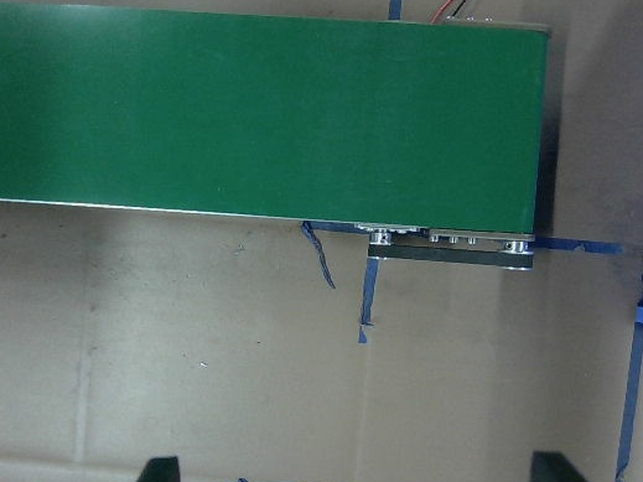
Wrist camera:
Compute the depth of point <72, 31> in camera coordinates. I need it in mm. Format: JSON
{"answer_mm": 438}
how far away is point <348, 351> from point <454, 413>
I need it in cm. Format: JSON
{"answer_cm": 10.9}
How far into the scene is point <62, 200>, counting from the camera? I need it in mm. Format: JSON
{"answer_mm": 437}
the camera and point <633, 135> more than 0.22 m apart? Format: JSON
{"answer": true}
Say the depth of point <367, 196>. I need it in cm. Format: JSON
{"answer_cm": 43.7}
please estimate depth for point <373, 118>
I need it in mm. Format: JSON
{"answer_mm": 438}
